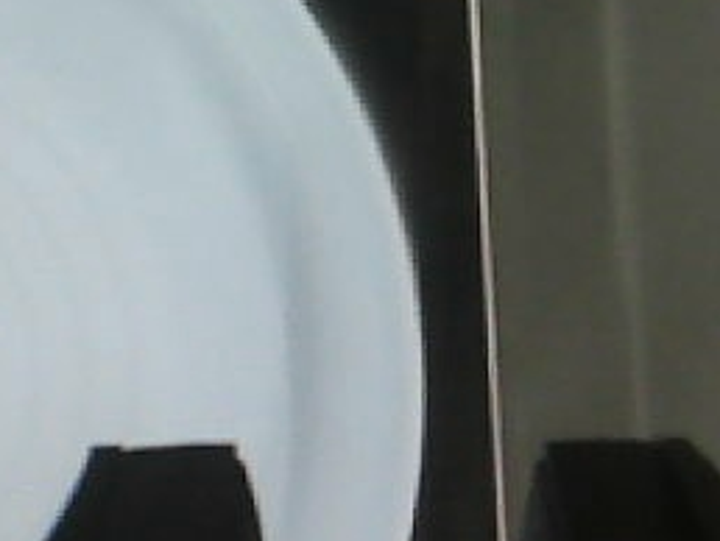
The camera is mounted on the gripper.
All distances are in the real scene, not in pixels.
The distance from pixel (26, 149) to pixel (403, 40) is 2.2 inches.
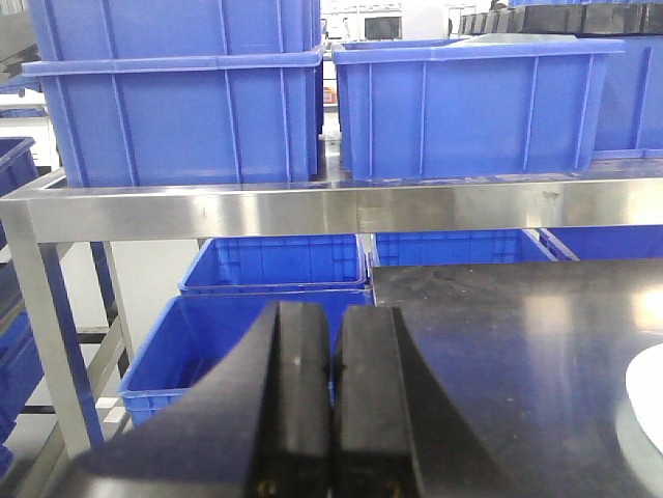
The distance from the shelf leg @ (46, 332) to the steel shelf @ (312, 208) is 15.7 inches.
